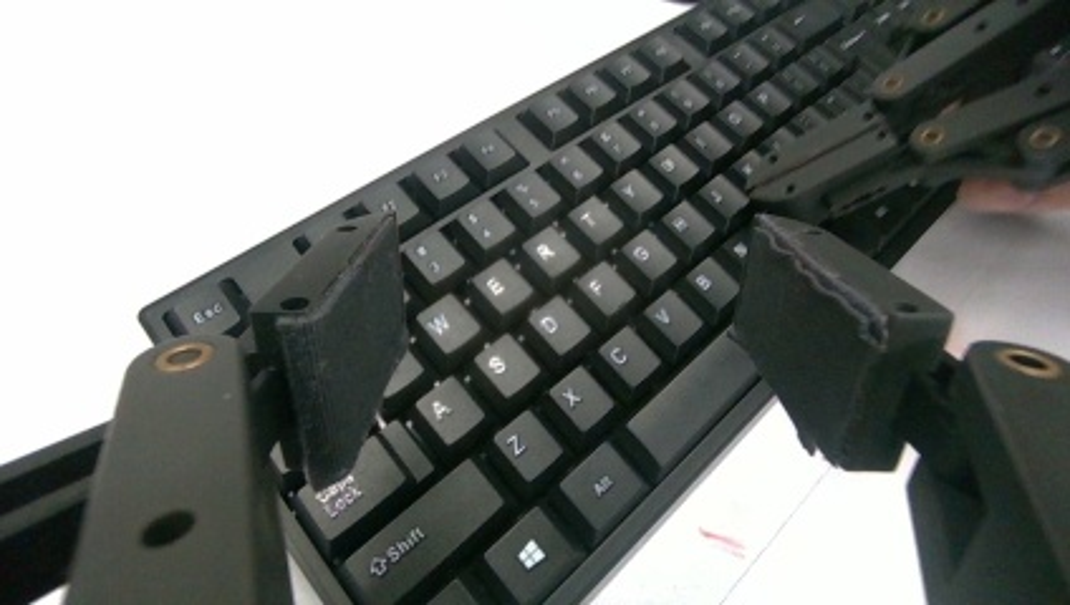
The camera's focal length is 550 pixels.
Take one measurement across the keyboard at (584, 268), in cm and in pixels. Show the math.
Actual span ≈ 13.1 cm
Endpoints: (498, 114), (699, 475)
Apparent span = √((699 − 498)² + (475 − 114)²) = 413 px
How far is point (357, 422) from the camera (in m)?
0.089
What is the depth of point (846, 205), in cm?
16.7
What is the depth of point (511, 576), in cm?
12.4
